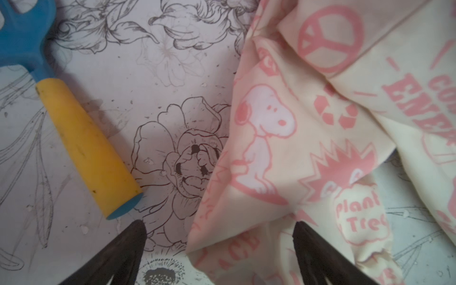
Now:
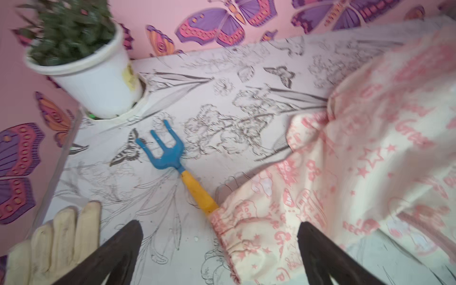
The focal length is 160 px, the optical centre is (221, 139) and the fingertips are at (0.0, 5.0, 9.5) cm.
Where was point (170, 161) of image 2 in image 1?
[22, 51]
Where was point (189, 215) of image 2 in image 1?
[71, 180]
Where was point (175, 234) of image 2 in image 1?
[39, 217]
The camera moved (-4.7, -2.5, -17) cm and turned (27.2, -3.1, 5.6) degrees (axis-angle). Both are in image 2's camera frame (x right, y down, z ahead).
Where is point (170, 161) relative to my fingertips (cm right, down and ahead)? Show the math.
Match in image 1: (22, 51)
Lens distortion: small
Corrected for the turn = (22, 51) rotated by (-27.2, 3.1, -5.6) degrees = (57, 153)
Disparity in x = 57 - 170 = -113 px
Pixels from centre = 57 - 221 = -164 px
Depth = (focal length * move right - pixels from centre * move ahead) / disparity = (160 * (-4.7) - (-164) * (-17)) / (-113) = (-752 - 2788) / (-113) = -3540 / (-113) = 31.3 cm
Right of the camera ≈ -10.0 cm
Down from the camera ≈ 4.0 cm
Offset = (right, down, depth) - fingertips = (-10.0, 4.0, 31.3) - (0.0, 5.0, 9.5) = (-10.0, -1.0, 21.8) cm
Would closing now pinch that exact spot? no
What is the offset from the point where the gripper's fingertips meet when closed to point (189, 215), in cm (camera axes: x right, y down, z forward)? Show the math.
Match in image 1: (71, 180)
Lens distortion: small
Corrected for the turn = (71, 180) rotated by (-27.2, 3.1, -5.6) degrees = (53, 295)
Disparity in x = 53 - 189 = -136 px
Pixels from centre = 53 - 221 = -168 px
Depth = (focal length * move right - pixels from centre * move ahead) / disparity = (160 * (-4.7) - (-168) * (-17)) / (-136) = (-752 - 2856) / (-136) = -3608 / (-136) = 26.5 cm
Right of the camera ≈ -5.3 cm
Down from the camera ≈ 11.8 cm
Offset = (right, down, depth) - fingertips = (-5.3, 11.8, 26.5) - (0.0, 5.0, 9.5) = (-5.3, 6.8, 17.0) cm
Would closing now pinch that exact spot? no
